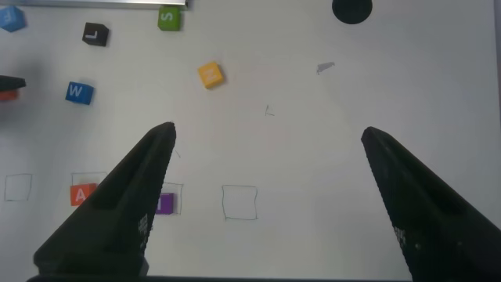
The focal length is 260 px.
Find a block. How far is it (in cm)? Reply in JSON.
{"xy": [79, 93], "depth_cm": 37.9}
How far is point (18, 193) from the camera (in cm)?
38.8
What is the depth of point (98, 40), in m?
0.387
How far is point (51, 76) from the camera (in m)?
0.402
